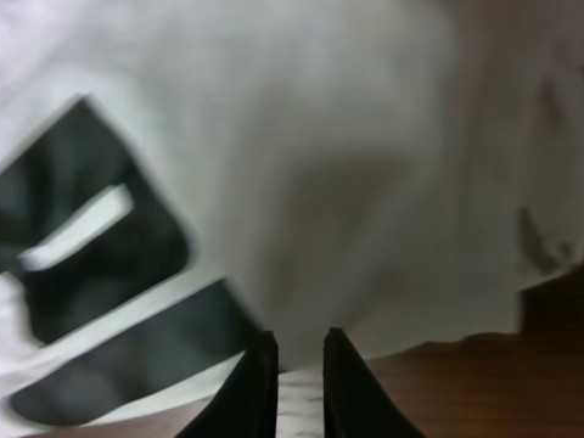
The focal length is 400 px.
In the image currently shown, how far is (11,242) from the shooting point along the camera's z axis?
13.6cm

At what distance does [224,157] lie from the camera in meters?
0.128

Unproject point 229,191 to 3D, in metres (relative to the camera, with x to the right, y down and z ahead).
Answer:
(-0.020, -0.009, 0.129)

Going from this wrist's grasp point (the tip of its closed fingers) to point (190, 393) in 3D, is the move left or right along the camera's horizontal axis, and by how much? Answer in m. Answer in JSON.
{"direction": "left", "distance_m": 0.035}

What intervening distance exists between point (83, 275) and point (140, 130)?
5.3 centimetres

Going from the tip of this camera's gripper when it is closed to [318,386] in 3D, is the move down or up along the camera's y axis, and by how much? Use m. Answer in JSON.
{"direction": "down", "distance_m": 0.020}

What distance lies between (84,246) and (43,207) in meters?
0.019

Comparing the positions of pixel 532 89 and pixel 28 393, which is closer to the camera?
pixel 532 89

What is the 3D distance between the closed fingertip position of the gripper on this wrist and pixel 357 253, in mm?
44

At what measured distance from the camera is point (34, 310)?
0.449ft

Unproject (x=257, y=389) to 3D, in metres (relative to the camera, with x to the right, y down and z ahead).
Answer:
(-0.006, 0.029, 0.066)

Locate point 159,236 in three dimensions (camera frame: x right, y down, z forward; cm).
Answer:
(-4.4, 0.6, 13.2)

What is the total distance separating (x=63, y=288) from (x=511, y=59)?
0.531 ft

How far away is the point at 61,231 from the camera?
0.441 feet

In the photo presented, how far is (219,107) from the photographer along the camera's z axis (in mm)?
127

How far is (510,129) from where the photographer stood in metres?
0.119

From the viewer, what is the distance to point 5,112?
0.133 metres

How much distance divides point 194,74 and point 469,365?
12.7 cm

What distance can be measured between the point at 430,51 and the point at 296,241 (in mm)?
71

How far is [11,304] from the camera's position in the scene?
0.137 metres

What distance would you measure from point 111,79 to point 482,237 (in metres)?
0.130

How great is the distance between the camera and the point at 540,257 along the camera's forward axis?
0.398 ft

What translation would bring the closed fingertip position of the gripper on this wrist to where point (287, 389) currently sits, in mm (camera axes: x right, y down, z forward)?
(-3, 21, 34)

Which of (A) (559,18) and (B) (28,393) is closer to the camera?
(A) (559,18)
